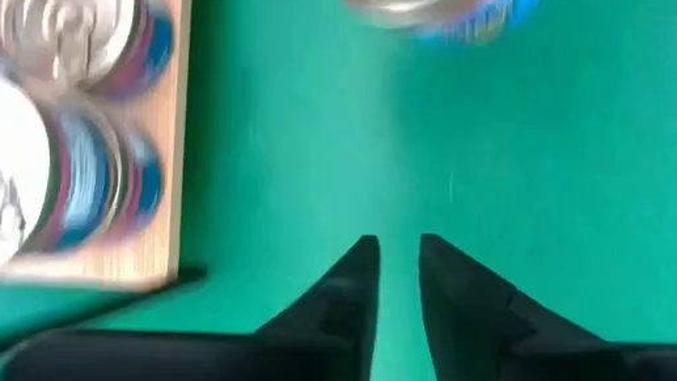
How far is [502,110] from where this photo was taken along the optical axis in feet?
0.88

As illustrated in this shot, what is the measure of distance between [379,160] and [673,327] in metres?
0.20

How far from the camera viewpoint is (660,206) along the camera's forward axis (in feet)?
0.81

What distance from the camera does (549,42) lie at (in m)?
0.26

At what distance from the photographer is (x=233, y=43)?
0.30 m

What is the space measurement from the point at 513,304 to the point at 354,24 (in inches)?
10.03

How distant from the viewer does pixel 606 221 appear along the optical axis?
252 mm

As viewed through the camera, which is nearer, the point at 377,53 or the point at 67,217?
the point at 67,217

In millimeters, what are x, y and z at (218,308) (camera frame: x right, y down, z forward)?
(-81, 80, 291)

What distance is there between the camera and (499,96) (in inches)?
10.52

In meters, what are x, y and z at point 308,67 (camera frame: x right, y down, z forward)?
(-0.021, -0.085, 0.290)

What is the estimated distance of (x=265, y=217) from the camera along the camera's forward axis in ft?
0.95

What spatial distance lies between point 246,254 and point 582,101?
238 mm

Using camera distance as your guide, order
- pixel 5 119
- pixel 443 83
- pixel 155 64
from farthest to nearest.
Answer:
1. pixel 443 83
2. pixel 155 64
3. pixel 5 119

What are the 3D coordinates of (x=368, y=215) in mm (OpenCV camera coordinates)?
(20, 16, 277)

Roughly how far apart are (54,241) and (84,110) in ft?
0.22

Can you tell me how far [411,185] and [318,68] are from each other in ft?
0.33

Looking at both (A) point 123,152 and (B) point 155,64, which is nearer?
(A) point 123,152

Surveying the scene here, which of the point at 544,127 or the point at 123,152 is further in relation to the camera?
the point at 544,127

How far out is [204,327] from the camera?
0.29 metres

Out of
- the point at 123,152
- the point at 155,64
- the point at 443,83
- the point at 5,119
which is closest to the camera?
the point at 5,119

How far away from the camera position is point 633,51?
0.26 m

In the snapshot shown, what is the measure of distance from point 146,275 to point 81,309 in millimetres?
93
